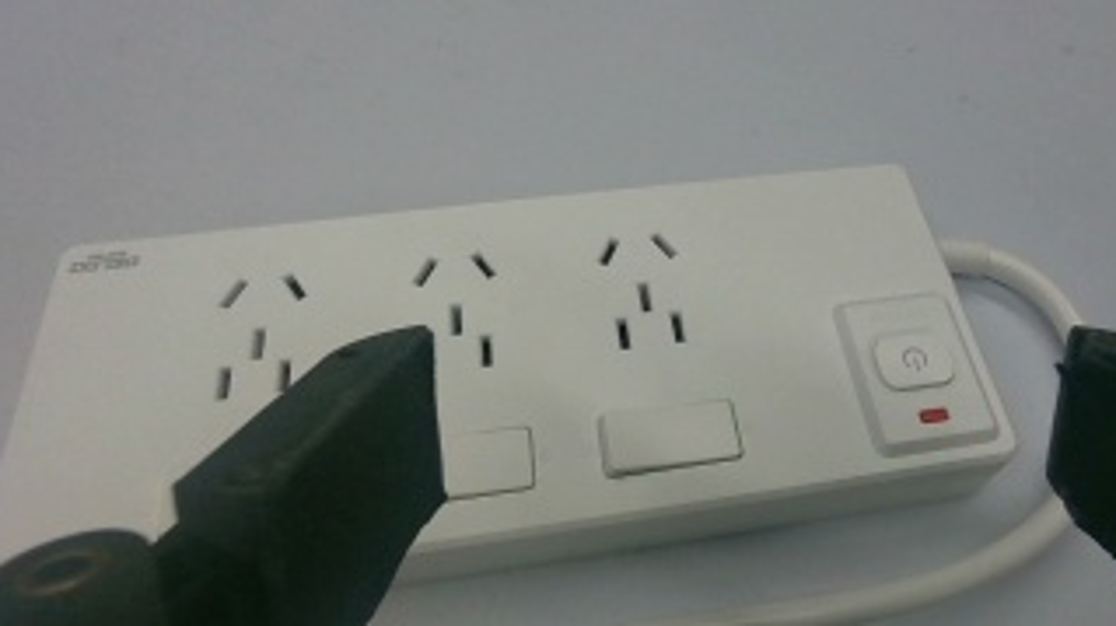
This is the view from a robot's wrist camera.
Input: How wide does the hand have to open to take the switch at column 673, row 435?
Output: about 1.3 cm
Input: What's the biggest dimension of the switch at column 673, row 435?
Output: about 2.9 cm
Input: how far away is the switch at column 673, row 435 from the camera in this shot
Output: about 16.4 cm
